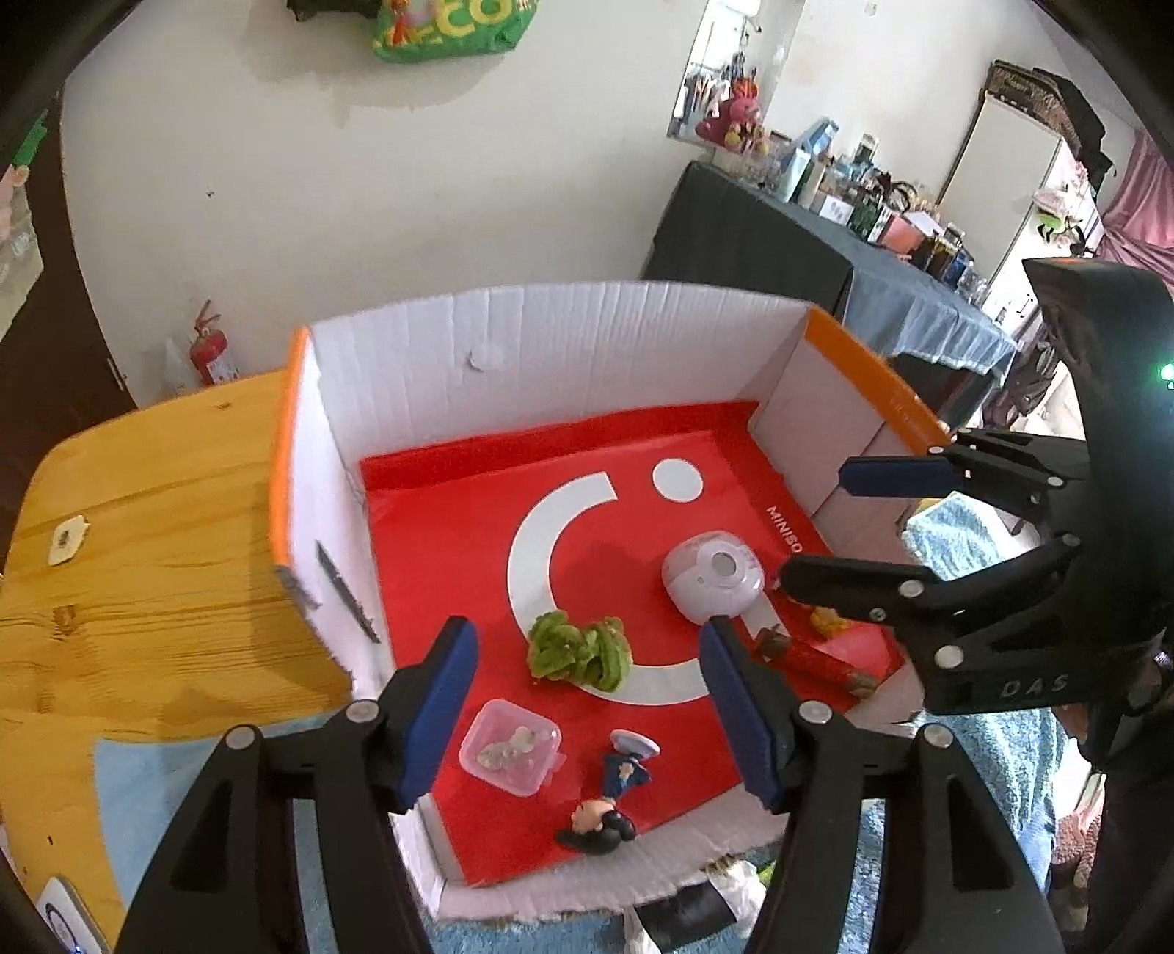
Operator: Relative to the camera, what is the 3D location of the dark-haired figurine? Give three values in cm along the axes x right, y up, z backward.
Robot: (0.8, -10.7, -14.3)
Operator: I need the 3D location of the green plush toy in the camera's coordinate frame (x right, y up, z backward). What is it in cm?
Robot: (-0.3, -5.5, -16.8)
